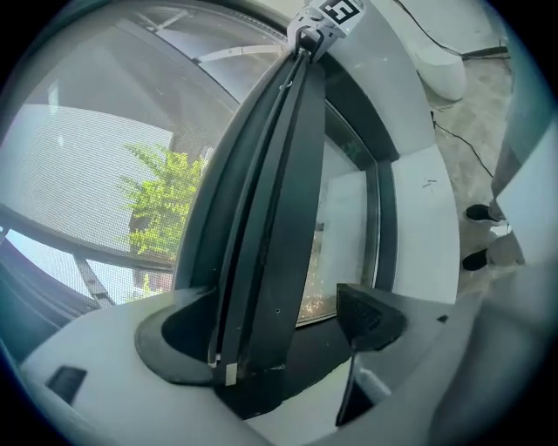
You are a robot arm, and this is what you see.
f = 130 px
[INFO] distance between the point at 289,177 and the point at 271,276 (cm): 10.6
[INFO] true distance the point at 189,281 to the point at 321,105 (cm): 33.9
[INFO] the point at 321,105 depth (cm): 20.9
[INFO] the point at 271,276 distance from viewpoint (cm): 12.0
[INFO] viewer distance to the point at 200,258 (cm): 7.7
[INFO] the point at 189,281 camera depth (cm): 7.1
